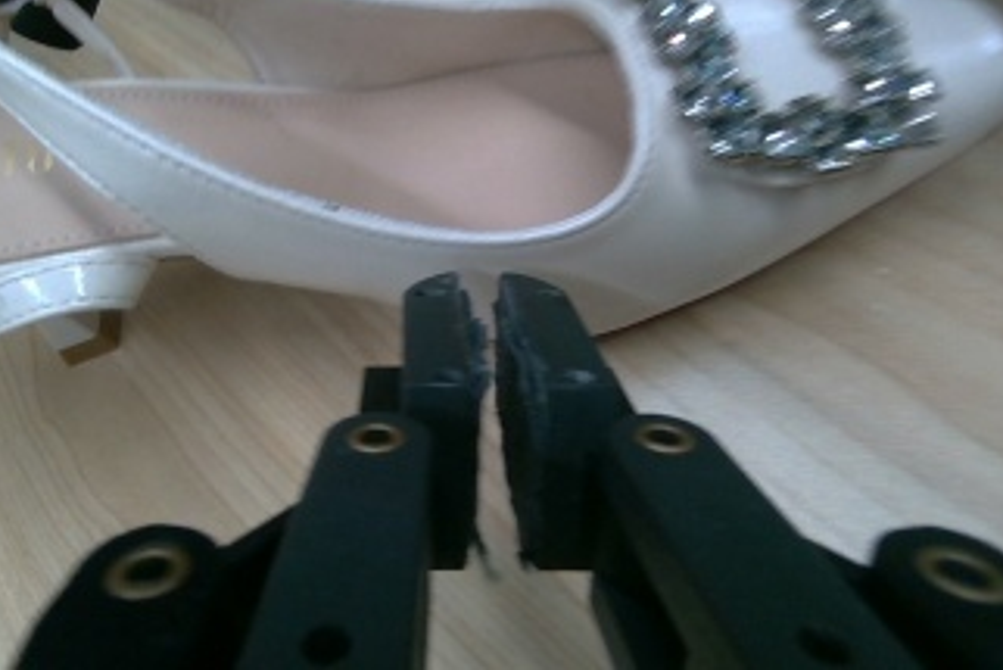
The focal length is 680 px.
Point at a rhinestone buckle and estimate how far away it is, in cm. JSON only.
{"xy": [805, 141], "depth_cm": 10.5}
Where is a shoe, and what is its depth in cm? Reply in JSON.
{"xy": [677, 70], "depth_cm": 11.1}
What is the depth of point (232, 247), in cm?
11.7
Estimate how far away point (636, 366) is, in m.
0.135
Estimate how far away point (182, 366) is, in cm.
16.6
